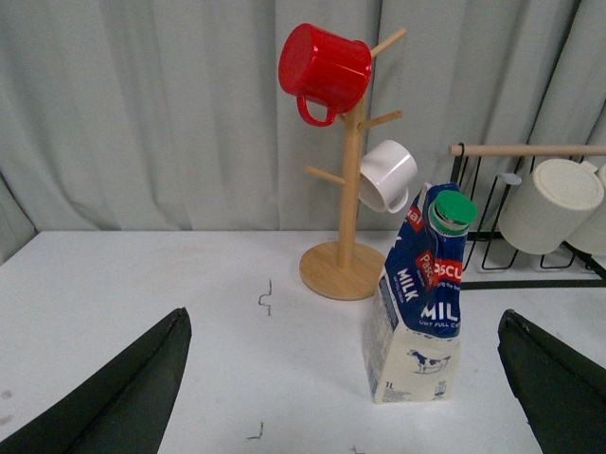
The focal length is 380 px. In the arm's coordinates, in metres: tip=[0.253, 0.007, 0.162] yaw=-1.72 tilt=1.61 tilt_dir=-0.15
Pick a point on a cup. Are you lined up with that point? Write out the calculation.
Cup: pixel (388, 167)
Where the gripper would land if lowered vertically: below the picture
Gap right in the picture ≈ 0.101 m
Gap up in the picture ≈ 0.370 m
Picture right, in the arm's axes = (cos(yaw), sin(yaw)) = (cos(-1.72), sin(-1.72)) = (-0.149, -0.989)
Picture up, in the arm's axes = (-sin(yaw), cos(yaw)) = (0.989, -0.149)
Move = gap right · picture right + gap up · picture up = 0.101 · (-0.149, -0.989) + 0.370 · (0.989, -0.149) = (0.351, -0.155) m
New position = tip + move = (0.253, 0.007) + (0.351, -0.155) = (0.604, -0.148) m
Distance to move = √(0.351² + (-0.155)²) = 0.384 m
Lined up (within 0.02 m)? 0.384 ≥ 0.02, so no
